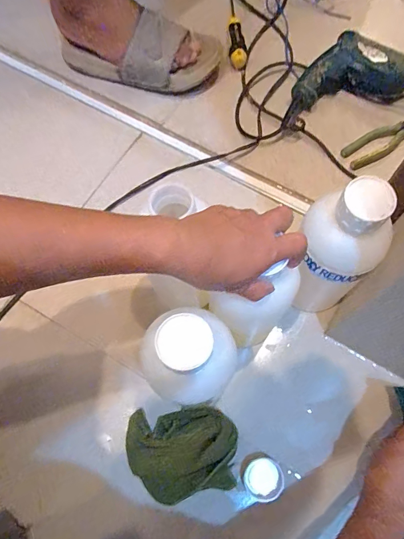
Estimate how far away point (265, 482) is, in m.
0.454
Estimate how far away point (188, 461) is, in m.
0.459
